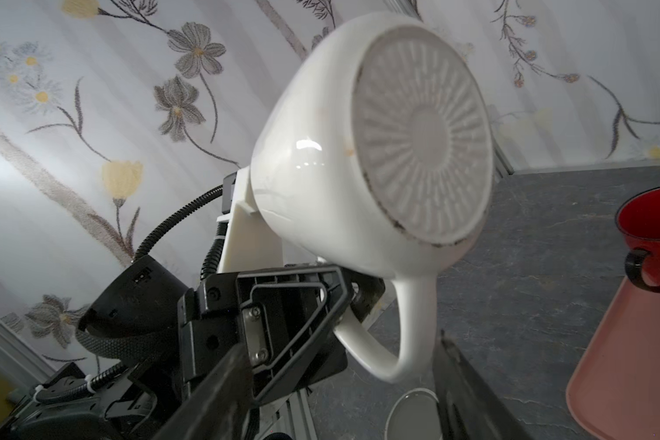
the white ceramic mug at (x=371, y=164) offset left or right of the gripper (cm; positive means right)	1
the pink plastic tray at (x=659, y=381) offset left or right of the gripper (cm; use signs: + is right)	32
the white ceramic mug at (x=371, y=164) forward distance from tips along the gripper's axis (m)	0.02
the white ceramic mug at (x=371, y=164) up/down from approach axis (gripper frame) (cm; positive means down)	-6
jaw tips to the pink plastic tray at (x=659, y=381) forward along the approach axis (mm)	117
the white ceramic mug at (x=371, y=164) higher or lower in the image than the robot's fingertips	higher
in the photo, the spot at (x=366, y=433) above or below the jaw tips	below
